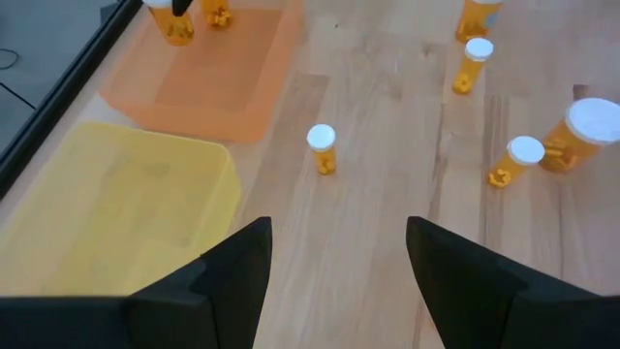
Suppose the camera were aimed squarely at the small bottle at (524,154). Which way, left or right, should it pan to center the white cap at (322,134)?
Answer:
left
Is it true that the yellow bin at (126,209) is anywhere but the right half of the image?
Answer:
yes
